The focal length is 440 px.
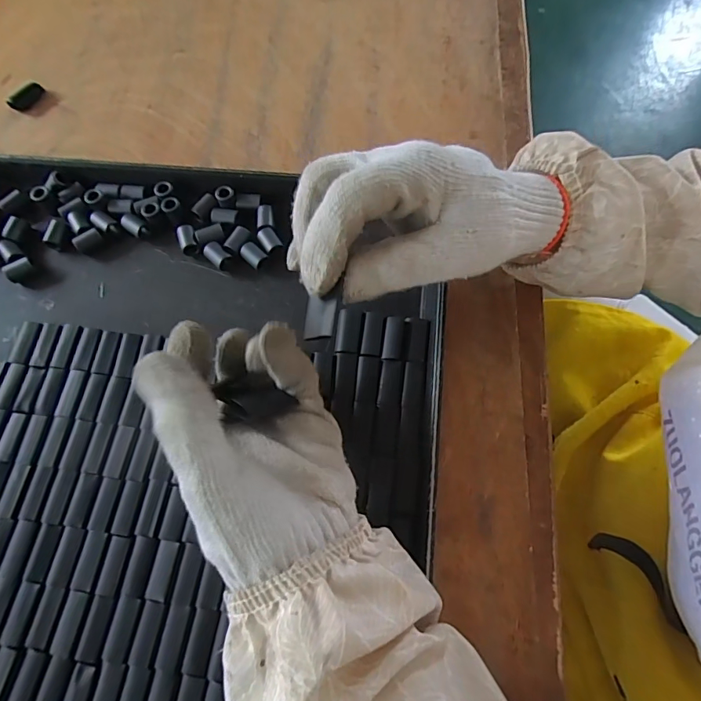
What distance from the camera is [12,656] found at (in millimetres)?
243

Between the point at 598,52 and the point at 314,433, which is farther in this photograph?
the point at 598,52

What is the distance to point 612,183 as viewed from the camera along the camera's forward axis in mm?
244

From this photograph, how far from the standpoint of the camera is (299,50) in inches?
16.63

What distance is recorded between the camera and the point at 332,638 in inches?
6.37

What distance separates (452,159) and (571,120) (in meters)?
1.46

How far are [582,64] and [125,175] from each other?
1564 millimetres

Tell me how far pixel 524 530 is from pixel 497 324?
0.14 m

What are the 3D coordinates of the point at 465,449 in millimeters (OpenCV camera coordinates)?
(75, 64, 287)

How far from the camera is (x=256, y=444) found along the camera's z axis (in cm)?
21.9

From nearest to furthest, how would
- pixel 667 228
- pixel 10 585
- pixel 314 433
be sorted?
1. pixel 314 433
2. pixel 10 585
3. pixel 667 228

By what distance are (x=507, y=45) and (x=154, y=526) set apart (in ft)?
1.70

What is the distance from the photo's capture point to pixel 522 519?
0.893 feet

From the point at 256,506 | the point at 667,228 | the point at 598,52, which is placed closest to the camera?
the point at 256,506

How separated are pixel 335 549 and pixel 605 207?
226 mm

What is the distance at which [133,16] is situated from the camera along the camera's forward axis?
0.46m

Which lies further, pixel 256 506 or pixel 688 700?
pixel 688 700

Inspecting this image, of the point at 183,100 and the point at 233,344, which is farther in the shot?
the point at 183,100

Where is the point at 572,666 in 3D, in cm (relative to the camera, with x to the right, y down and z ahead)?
(18.2, 26.1, 36.5)

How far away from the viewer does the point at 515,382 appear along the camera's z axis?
304 millimetres

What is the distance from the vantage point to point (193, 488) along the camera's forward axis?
17.5 cm

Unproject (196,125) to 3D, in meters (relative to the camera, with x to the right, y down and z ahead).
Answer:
(-0.139, -0.202, 0.398)

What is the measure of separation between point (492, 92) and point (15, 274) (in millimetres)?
423
